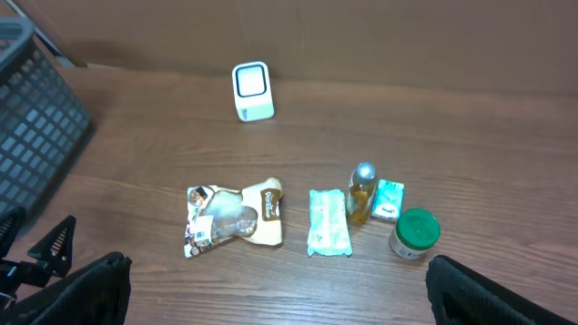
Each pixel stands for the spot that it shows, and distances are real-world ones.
| pixel (x=559, y=252) ↔ pixel (x=393, y=164) distance | 311 mm |
| further back: pixel (x=230, y=75) or pixel (x=414, y=93) | pixel (x=230, y=75) |
| distance between pixel (x=348, y=231) and pixel (x=221, y=66) | 582 mm |
| closer: pixel (x=221, y=66) or pixel (x=348, y=231) | pixel (x=348, y=231) |
| shallower of pixel (x=385, y=140) and pixel (x=559, y=252) | pixel (x=559, y=252) |
| estimated 3D distance, pixel (x=414, y=93) to pixel (x=230, y=75) | 503 mm |
| pixel (x=393, y=164) depth | 638 mm |
